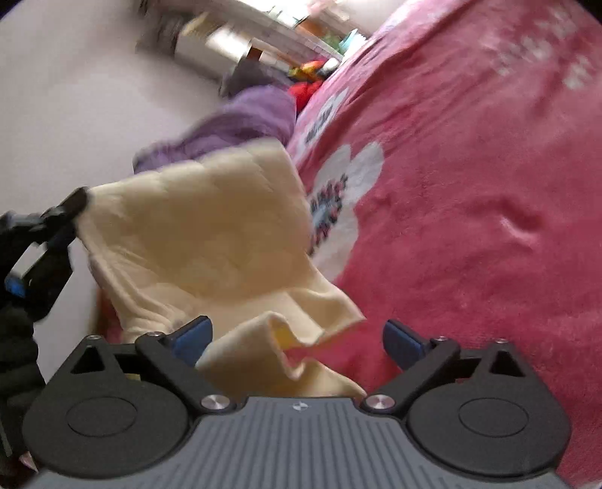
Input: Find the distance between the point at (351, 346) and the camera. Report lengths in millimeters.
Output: Looks like 198 millimeters.
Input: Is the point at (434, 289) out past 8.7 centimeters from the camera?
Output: Yes
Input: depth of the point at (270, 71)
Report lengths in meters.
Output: It's about 1.267 meters away.
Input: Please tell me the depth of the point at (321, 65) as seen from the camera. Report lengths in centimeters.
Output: I'd estimate 134.5 centimeters.
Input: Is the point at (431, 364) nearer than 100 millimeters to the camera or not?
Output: Yes
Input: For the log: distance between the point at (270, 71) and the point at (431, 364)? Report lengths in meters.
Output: About 1.583 meters, straight-line.
